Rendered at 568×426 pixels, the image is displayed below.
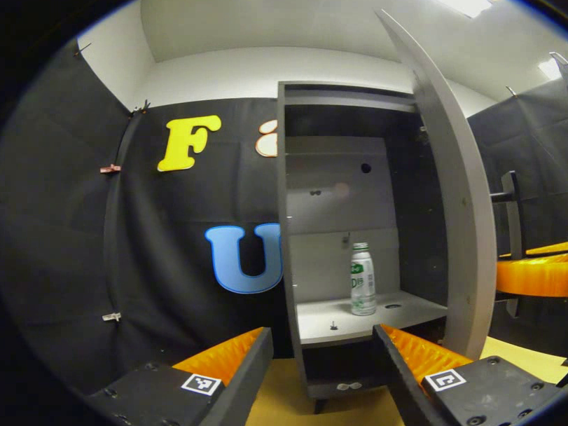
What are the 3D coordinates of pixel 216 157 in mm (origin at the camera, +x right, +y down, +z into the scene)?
(-296, -266, 908)

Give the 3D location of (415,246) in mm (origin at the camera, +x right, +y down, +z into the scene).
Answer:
(372, 108, 551)

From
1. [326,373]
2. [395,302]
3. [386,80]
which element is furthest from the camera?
[386,80]

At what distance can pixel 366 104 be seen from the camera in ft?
1.585

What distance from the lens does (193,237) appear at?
2.739 feet

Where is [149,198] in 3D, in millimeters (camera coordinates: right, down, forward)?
(-584, -76, 845)

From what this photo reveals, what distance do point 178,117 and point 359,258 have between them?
3.481 feet

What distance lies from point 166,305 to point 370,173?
0.996m

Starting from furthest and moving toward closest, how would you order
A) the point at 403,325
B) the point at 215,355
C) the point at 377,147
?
the point at 377,147
the point at 403,325
the point at 215,355

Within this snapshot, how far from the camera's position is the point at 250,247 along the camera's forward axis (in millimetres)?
836

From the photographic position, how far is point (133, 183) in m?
0.846

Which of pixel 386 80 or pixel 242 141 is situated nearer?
pixel 242 141

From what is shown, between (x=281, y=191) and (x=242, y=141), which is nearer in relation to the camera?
(x=281, y=191)

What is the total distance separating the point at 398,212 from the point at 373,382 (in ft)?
1.921

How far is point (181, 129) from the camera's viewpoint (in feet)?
3.009

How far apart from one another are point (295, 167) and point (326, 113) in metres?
0.241

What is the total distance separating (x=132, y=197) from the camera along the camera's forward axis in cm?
83.6

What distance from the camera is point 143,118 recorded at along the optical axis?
90.9cm

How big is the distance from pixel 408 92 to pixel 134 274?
122.9 centimetres

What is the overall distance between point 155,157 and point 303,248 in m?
0.801

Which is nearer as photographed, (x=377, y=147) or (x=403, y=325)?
(x=403, y=325)

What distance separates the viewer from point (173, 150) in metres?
0.893

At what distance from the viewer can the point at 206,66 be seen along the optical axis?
3.445 feet
